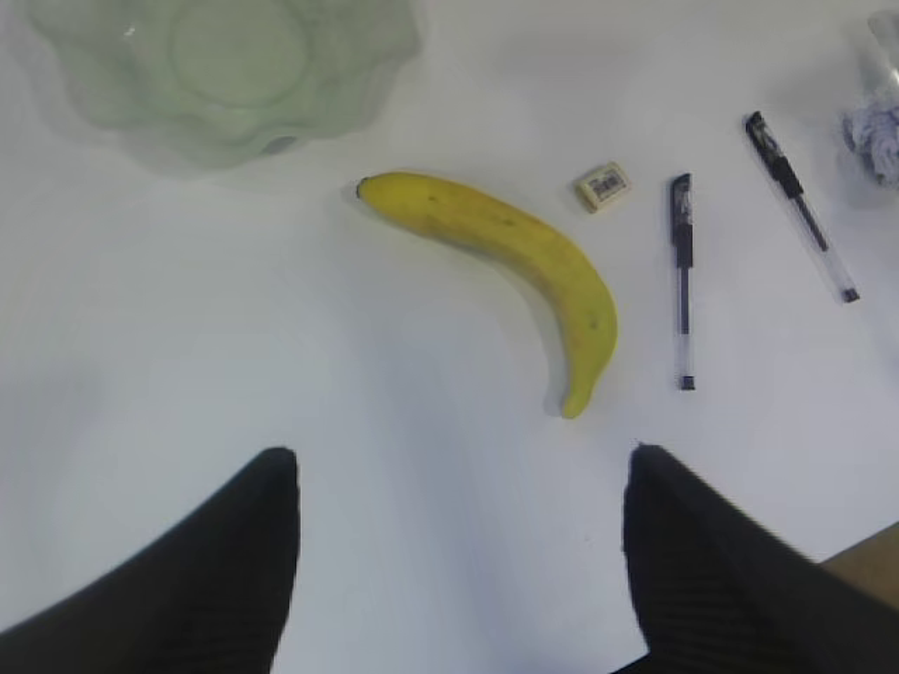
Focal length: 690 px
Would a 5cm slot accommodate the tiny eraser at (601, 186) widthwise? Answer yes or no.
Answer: Yes.
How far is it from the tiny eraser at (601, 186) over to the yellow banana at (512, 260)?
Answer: 8.8cm.
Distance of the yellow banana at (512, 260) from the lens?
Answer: 42.5cm.
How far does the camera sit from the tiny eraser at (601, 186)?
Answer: 46.0cm.
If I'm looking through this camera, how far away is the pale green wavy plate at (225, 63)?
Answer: 45.7cm.
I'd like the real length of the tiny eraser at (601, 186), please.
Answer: 3.5cm.
